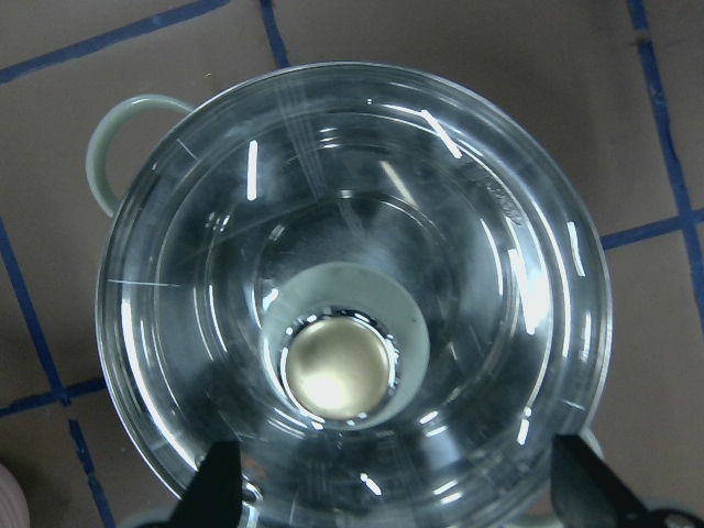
State the distance between the gripper fingertips and the lid at [495, 275]. Give it in centimetres. Return JSON. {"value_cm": 15.5}
